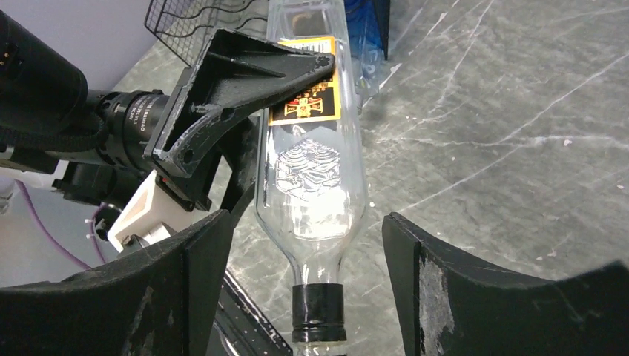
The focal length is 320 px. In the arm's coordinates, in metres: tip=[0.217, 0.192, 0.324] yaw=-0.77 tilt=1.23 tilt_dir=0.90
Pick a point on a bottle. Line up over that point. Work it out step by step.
Bottle: pixel (311, 185)
Going straight down, the gripper lands at: (323, 227)
Error right in the picture ≈ -0.006 m
Error up in the picture ≈ 0.023 m
Picture right, in the arm's axes = (cos(yaw), sin(yaw)) = (cos(-0.77), sin(-0.77)) = (0.718, -0.696)
Picture up, in the arm's axes = (-sin(yaw), cos(yaw)) = (0.696, 0.718)
Move = error right × picture right + error up × picture up = -0.006 × (0.718, -0.696) + 0.023 × (0.696, 0.718) = (0.012, 0.021) m
Target = tip + move = (0.217, 0.192) + (0.012, 0.021) = (0.229, 0.213) m
Distance to move = √(0.012² + 0.021²) = 0.024 m
Lined up before moving (within 0.02 m)? 0.024 ≥ 0.02, so no
